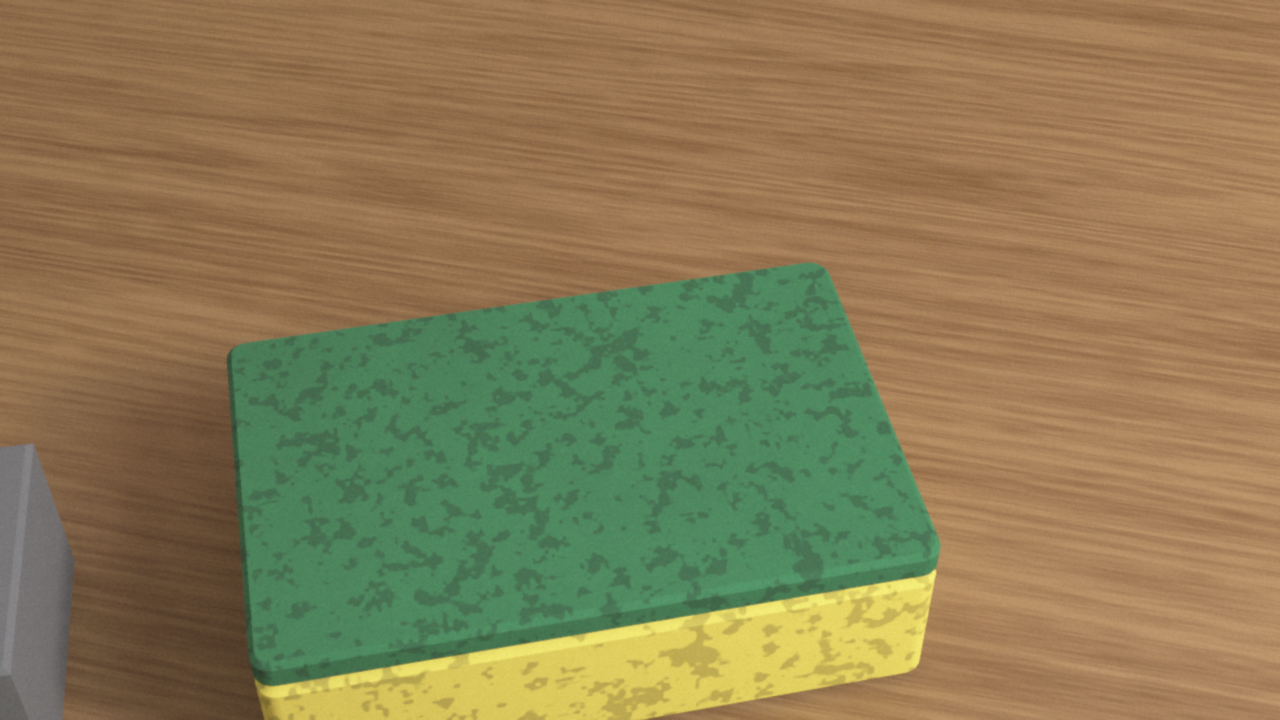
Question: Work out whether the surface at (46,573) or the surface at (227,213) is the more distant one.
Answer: the surface at (227,213)

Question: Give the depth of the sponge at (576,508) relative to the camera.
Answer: ~30.0 centimetres

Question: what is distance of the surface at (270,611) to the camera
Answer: ~28.6 centimetres

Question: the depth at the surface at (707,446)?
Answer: ~31.0 centimetres

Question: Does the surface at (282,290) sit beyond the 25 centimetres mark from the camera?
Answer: yes

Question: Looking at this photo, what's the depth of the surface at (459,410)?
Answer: ~31.6 centimetres

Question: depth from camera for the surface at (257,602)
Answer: ~28.7 centimetres

